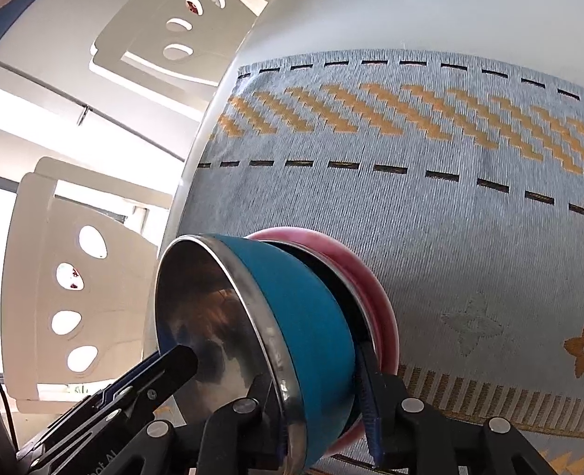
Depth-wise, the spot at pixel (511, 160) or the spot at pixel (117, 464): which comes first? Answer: the spot at pixel (117, 464)
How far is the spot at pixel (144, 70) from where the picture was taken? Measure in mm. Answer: approximately 368 mm
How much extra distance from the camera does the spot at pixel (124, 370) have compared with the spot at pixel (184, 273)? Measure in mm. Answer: approximately 225 mm
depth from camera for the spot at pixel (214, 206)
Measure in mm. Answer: approximately 276 mm
